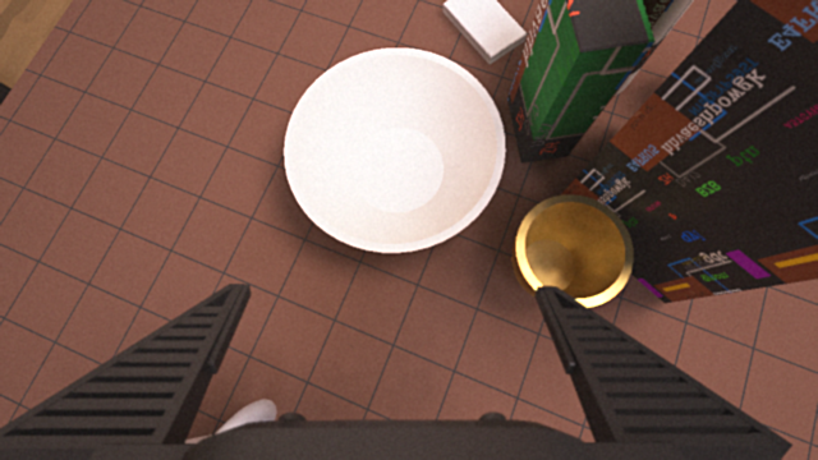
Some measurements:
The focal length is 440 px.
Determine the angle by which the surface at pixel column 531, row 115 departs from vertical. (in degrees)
0
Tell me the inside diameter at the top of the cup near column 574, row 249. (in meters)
0.05
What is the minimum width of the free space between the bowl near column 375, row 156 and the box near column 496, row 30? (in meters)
0.05
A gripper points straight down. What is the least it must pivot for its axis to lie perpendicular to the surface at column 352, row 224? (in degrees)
53
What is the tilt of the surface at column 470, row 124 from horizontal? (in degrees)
53
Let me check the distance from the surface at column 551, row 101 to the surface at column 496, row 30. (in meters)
0.12
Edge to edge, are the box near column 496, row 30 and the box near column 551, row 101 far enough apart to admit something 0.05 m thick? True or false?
false
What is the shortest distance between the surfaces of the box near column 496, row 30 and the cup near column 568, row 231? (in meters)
0.12
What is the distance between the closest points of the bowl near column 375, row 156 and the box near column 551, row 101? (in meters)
0.02
